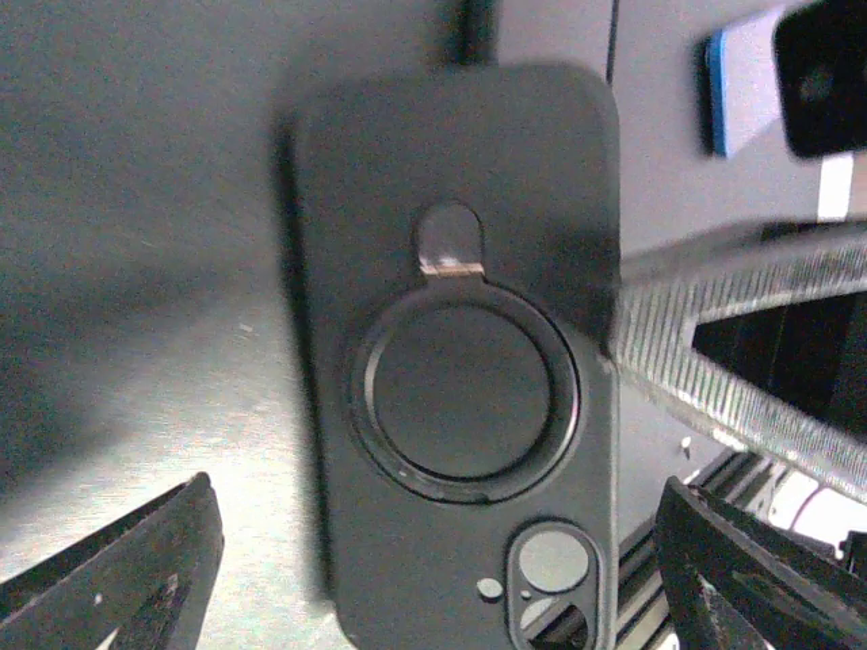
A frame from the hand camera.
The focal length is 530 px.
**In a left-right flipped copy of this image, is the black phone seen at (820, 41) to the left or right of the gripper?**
Left

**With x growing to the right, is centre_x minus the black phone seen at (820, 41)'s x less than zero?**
Yes

